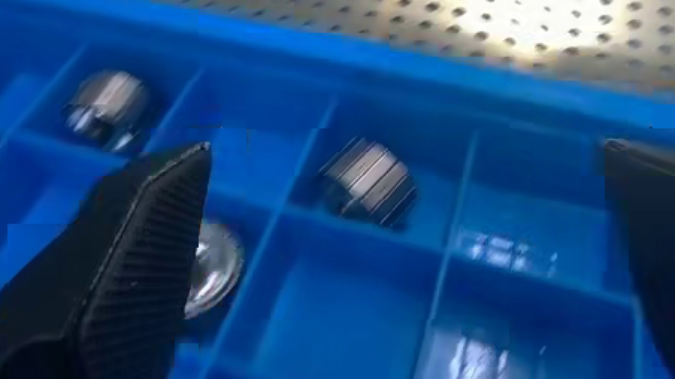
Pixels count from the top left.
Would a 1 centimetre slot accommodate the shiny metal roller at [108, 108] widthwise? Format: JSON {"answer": false}
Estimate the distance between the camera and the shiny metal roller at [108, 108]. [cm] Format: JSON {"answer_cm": 23.6}
